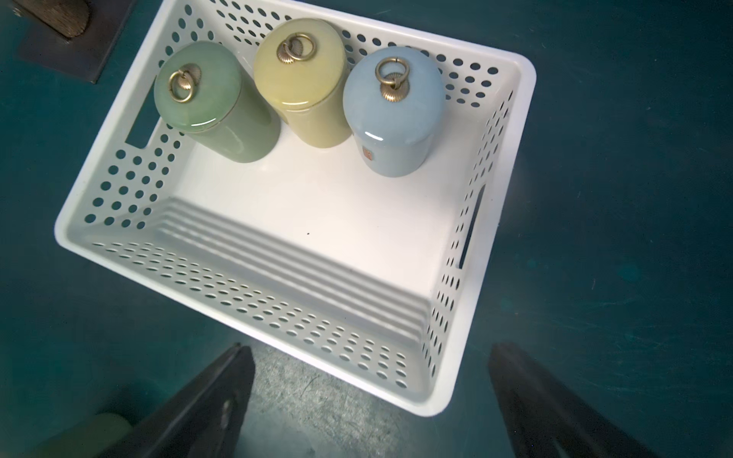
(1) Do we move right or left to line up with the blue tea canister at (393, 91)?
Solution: Right.
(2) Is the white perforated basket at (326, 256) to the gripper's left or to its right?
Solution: Left.
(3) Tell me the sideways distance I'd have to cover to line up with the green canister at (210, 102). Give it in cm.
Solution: 12.9 cm left.
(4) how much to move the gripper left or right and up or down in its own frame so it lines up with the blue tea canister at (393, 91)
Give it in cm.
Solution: 1.8 cm right, 8.1 cm up.
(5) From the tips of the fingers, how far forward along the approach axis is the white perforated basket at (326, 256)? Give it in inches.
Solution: About 6.5 in.
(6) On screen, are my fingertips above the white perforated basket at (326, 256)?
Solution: No.
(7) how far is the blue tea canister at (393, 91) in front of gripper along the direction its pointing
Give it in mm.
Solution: About 143 mm.
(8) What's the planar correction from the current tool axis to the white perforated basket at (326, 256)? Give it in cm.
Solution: 4.4 cm left, 6.8 cm down.
